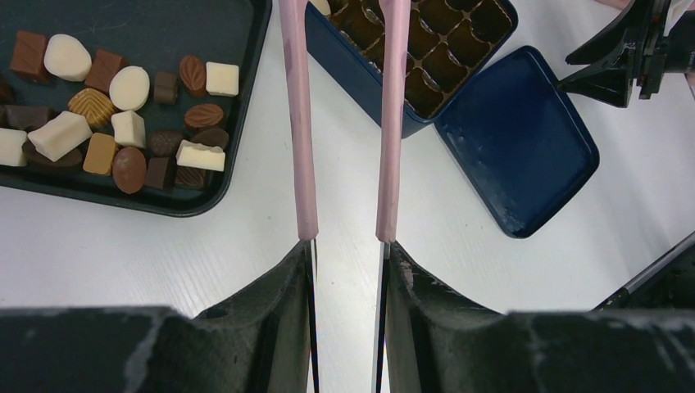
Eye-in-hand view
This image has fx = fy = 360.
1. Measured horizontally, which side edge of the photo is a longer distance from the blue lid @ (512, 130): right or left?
left
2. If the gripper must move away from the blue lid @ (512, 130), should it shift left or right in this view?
left
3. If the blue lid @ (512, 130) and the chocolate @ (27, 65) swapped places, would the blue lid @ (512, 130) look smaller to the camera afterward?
no
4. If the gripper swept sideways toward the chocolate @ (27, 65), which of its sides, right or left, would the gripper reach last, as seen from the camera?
left
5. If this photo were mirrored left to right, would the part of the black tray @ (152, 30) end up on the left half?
no
